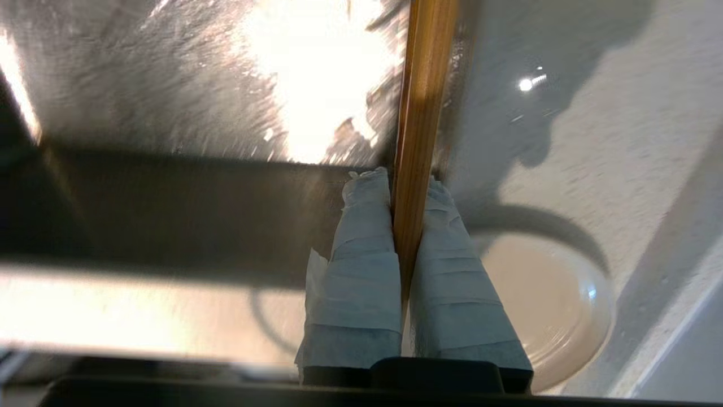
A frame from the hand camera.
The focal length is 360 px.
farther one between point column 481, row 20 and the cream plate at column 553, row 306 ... The cream plate at column 553, row 306.
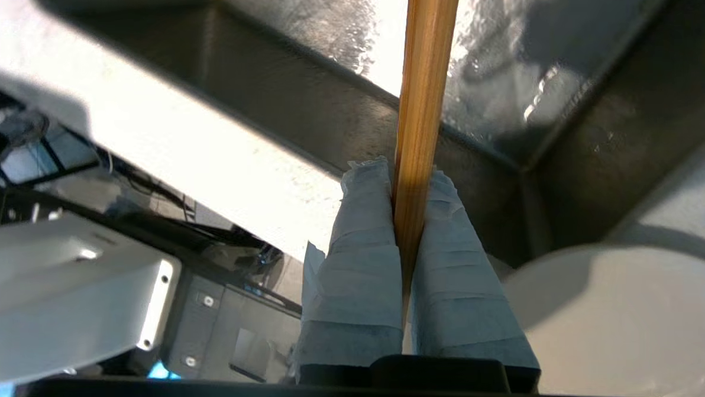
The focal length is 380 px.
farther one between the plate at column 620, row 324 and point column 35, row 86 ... Point column 35, row 86.
